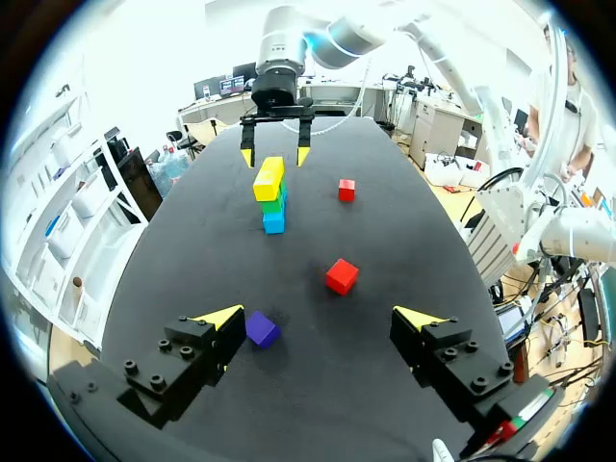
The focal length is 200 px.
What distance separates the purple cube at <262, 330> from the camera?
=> In this image, the depth of the purple cube at <262, 330> is roughly 20.3cm.
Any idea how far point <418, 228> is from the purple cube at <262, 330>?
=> The vector from point <418, 228> to the purple cube at <262, 330> has a length of 30.3cm.
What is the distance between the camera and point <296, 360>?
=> The range from the camera to point <296, 360> is 20.3cm.
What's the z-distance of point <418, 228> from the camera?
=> The camera is separated from point <418, 228> by 33.7cm.
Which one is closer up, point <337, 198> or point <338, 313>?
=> Comparing point <337, 198> and point <338, 313>, the smaller distance from the camera belongs to point <338, 313>.
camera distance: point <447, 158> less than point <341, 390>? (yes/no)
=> no
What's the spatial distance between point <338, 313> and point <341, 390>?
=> As the crow flies, point <338, 313> to point <341, 390> is 10.0cm.
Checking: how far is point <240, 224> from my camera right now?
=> Point <240, 224> has a depth from the camera of 35.6cm.
